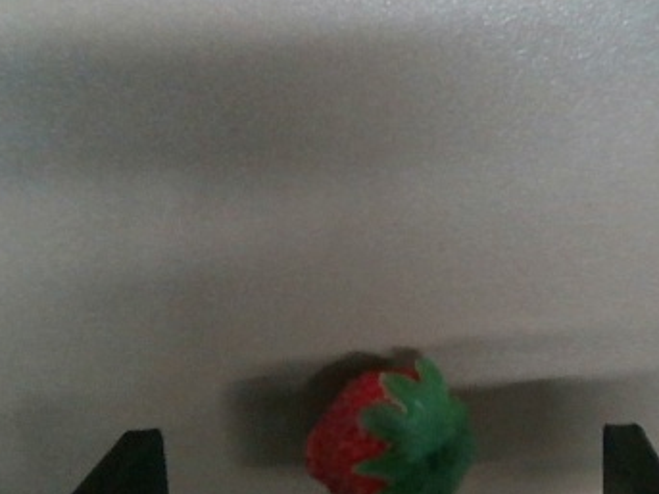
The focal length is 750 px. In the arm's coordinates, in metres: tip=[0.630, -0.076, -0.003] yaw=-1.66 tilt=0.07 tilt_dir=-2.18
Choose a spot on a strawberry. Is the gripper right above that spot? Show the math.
Strawberry: pixel (389, 446)
Where the gripper would land: (386, 440)
Gap right in the picture ≈ 0.000 m
Gap up in the picture ≈ 0.011 m
Picture right, in the arm's axes = (cos(yaw), sin(yaw)) = (cos(-1.66), sin(-1.66)) = (-0.089, -0.996)
Picture up, in the arm's axes = (-sin(yaw), cos(yaw)) = (0.996, -0.089)
Move = gap right × picture right + gap up × picture up = 0.000 × (-0.089, -0.996) + 0.011 × (0.996, -0.089) = (0.011, -0.001) m
Goal = tip + move = (0.630, -0.076) + (0.011, -0.001) = (0.641, -0.077) m
Distance to move = √(0.011² + (-0.001)²) = 0.011 m
Lined up (within 0.02 m)? 0.011 < 0.02, so yes
